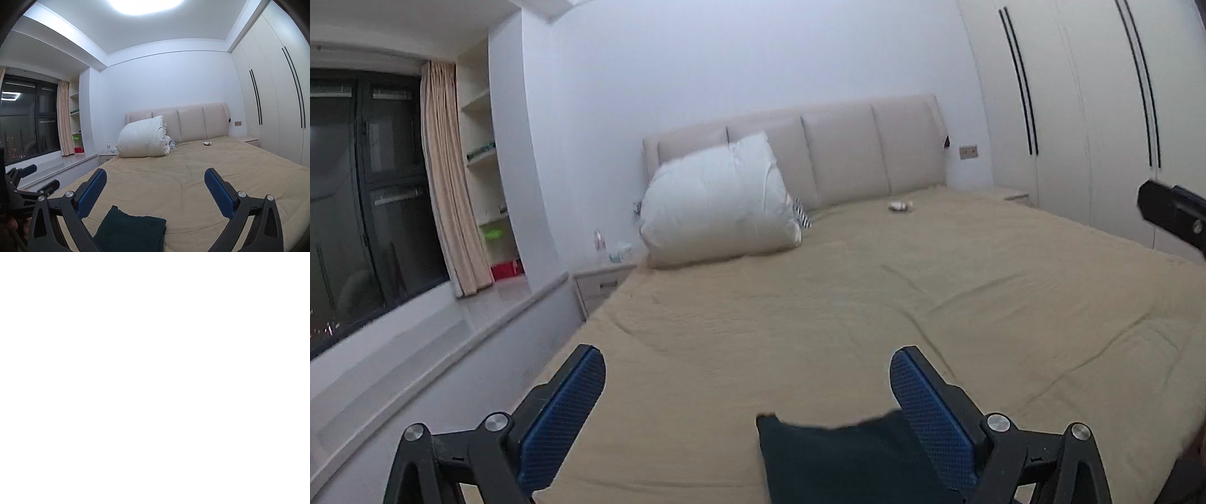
distance between the beige headboard at (194,120) and the rolled white duvet at (143,140): 1.0m
distance between the striped cloth at (172,144) and pixel (110,132): 1.3m
distance between pixel (189,65) and pixel (95,128): 2.2m
distance between pixel (169,57) and pixel (124,67): 0.9m
distance between pixel (119,113) and pixel (121,40): 1.5m
the rolled white duvet at (143,140) camera distance: 1.4m
depth reading for pixel (189,65): 2.0m
